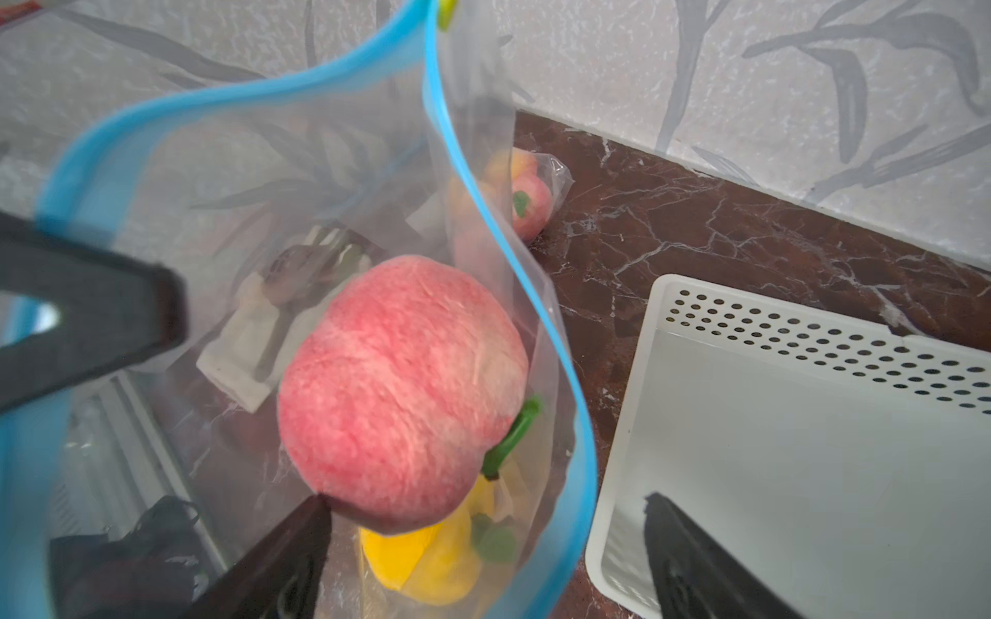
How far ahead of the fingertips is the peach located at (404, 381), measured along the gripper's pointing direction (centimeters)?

1.3 centimetres

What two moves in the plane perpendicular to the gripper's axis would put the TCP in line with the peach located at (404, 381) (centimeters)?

left: 2.2 centimetres and up: 3.1 centimetres

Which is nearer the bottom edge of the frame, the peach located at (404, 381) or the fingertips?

the fingertips

